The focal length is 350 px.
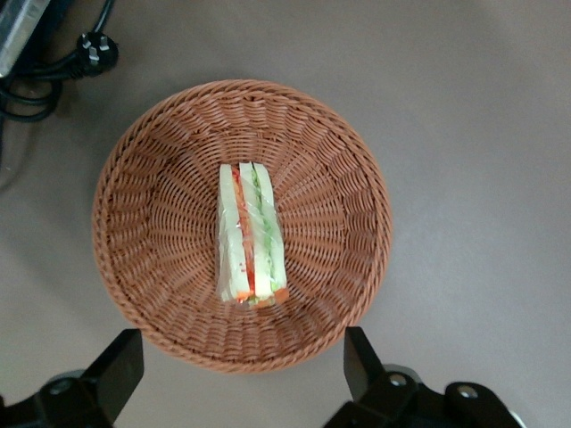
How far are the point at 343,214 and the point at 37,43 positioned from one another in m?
0.361

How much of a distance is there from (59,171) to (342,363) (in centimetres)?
39.2

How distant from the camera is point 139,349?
147mm

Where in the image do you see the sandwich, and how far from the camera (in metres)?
(251, 235), 0.296 metres

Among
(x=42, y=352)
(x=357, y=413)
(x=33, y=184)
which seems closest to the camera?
(x=357, y=413)

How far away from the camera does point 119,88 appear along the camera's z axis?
0.369m

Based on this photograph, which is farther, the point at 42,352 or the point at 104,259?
the point at 42,352

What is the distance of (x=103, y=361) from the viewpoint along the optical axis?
12.1 cm

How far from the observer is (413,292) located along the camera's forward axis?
40.1 centimetres

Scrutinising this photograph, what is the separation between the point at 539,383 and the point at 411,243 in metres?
0.237

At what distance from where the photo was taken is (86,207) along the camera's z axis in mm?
387

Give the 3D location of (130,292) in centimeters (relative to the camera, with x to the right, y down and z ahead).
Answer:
(-16.1, 7.6, 35.4)

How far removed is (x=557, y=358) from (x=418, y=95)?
1.153ft

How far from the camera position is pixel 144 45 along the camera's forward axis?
363mm

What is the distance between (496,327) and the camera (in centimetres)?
40.6

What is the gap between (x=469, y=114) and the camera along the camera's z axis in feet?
1.222

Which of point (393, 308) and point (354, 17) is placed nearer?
point (354, 17)

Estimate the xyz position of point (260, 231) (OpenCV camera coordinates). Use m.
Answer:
(-0.023, 0.011, 0.301)
